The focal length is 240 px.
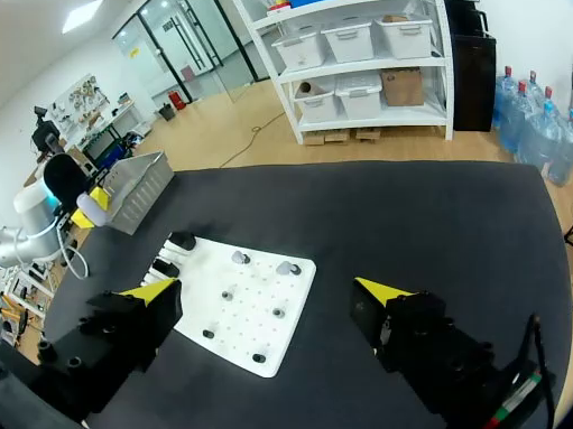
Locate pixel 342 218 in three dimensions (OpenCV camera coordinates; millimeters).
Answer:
(80, 7, 333)

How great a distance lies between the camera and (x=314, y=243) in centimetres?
32.4

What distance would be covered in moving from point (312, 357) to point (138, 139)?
4.753m

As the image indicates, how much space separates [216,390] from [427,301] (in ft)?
0.912

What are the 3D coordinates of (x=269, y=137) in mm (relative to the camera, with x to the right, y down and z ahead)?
(-151, -708, 2092)

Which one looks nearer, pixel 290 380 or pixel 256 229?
pixel 290 380

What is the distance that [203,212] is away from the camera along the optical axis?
45.3 cm

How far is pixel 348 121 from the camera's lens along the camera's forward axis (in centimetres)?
152.2

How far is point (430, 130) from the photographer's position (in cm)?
141.2

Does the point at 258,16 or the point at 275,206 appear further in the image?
the point at 258,16

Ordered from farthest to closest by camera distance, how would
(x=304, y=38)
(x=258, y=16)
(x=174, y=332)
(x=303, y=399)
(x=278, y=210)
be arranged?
1. (x=258, y=16)
2. (x=304, y=38)
3. (x=278, y=210)
4. (x=174, y=332)
5. (x=303, y=399)

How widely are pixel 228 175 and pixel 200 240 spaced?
0.176m

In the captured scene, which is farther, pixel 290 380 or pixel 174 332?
pixel 174 332

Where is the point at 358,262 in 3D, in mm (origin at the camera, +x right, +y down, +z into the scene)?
(89, 60, 282)

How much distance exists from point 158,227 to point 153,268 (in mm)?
148

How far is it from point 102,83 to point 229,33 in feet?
9.367

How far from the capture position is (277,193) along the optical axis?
0.414 metres

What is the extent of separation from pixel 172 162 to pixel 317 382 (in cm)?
280.8

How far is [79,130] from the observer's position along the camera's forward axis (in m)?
2.889

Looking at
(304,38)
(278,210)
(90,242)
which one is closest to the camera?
(278,210)

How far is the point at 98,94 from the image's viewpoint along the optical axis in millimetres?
3088

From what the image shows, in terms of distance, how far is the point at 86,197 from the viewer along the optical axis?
0.224 m

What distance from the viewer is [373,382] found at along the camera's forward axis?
186mm
